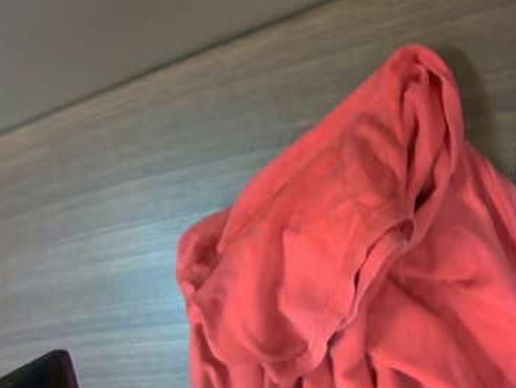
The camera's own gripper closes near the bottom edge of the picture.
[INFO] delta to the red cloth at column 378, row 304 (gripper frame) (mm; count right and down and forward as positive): (43, 110, 173)
